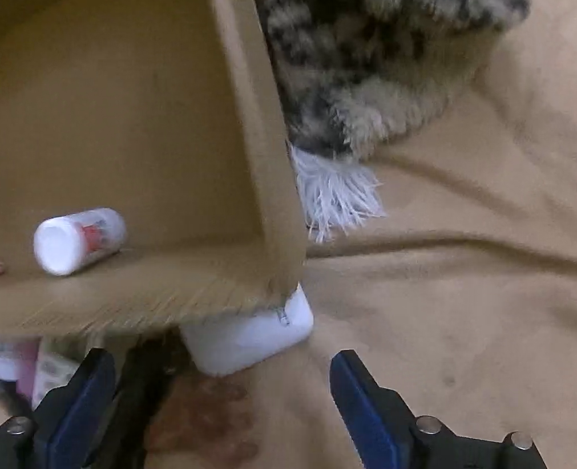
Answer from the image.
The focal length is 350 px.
pixel x=7, y=311 or pixel x=351, y=297 nearer to camera
Pixel x=7, y=311.
Pixel x=125, y=190 is how far from the camera? Answer in mm.
~169 mm.
distance camera pixel x=493, y=380
Answer in mm.
~133 mm.
Does the camera see pixel x=95, y=294 at a greater distance than pixel x=218, y=85? Yes or no?
No.
how far between pixel x=493, y=380 and pixel x=7, y=311
Answer in mm.
~209 mm.
How far does pixel x=55, y=381 lie from the point of view of this shot? Answer in mm.
~148 mm.
Judging from the image, how far is pixel x=218, y=85 from pixel x=95, y=294? Answer in mm.
~113 mm.
Kindly provide the distance between pixel x=125, y=190 and pixel x=55, y=381. Answer in mm.
~114 mm.
